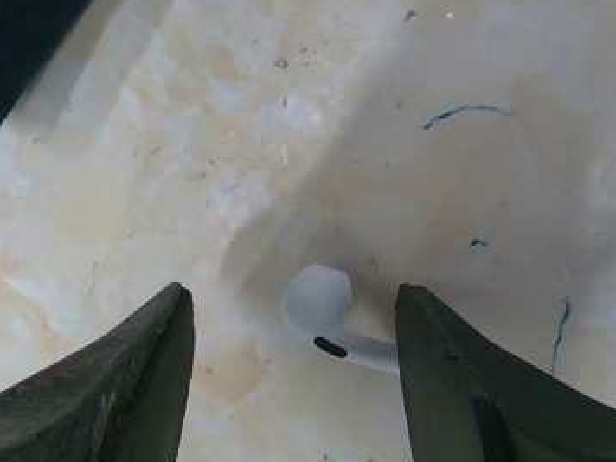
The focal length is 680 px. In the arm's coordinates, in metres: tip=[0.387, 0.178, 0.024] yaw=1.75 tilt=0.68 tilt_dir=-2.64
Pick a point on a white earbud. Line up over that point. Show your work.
White earbud: at (322, 308)
Where the gripper would land: (304, 289)
Error right in the image ≈ 0.004 m
Error up in the image ≈ -0.004 m
Image right, in the arm's axes = (cos(yaw), sin(yaw)) = (cos(1.75), sin(1.75)) = (-0.178, 0.984)
Image up, in the arm's axes = (-sin(yaw), cos(yaw)) = (-0.984, -0.178)
Move = error right × image right + error up × image up = 0.004 × (-0.178, 0.984) + (-0.004) × (-0.984, -0.178) = (0.003, 0.005) m
New position = tip + move = (0.387, 0.178) + (0.003, 0.005) = (0.390, 0.183) m
Distance to move = √(0.003² + 0.005²) = 0.006 m
Already lined up (within 0.02 m)? 0.006 < 0.02, so yes
